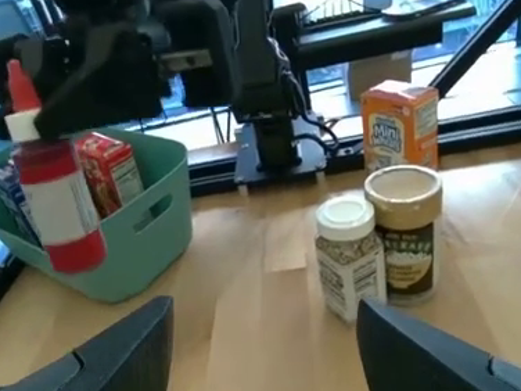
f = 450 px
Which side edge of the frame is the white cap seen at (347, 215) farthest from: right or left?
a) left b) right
a
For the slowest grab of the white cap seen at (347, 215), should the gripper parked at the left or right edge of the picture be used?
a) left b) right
a
